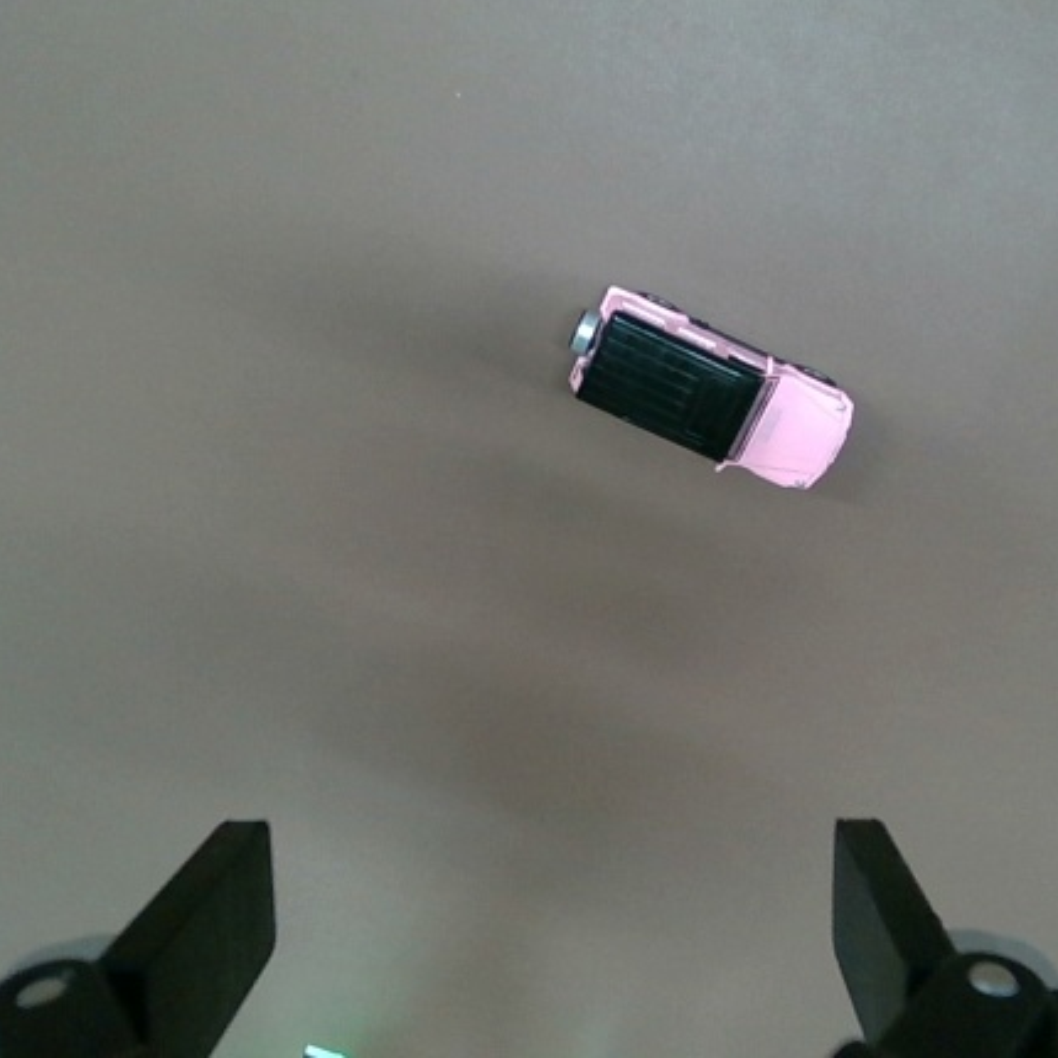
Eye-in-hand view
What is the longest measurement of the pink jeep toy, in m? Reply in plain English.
0.127 meters, roughly.
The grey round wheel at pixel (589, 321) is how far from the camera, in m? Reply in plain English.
Close to 0.413 meters.
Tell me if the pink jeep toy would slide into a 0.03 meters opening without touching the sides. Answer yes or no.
No.
